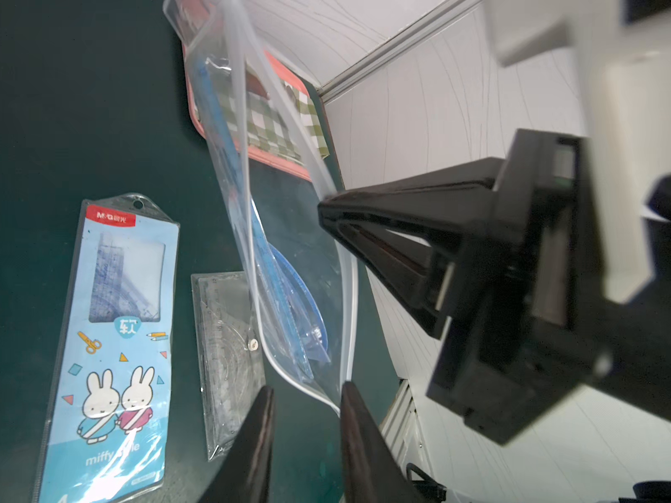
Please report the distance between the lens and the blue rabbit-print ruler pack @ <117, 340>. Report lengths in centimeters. About 22 centimeters.
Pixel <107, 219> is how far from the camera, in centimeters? About 23 centimeters.
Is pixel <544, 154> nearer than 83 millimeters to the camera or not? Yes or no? No.
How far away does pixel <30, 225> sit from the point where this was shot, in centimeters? About 19 centimeters.
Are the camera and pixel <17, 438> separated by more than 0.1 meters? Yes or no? Yes.
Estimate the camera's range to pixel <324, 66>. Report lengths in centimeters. About 66 centimeters.
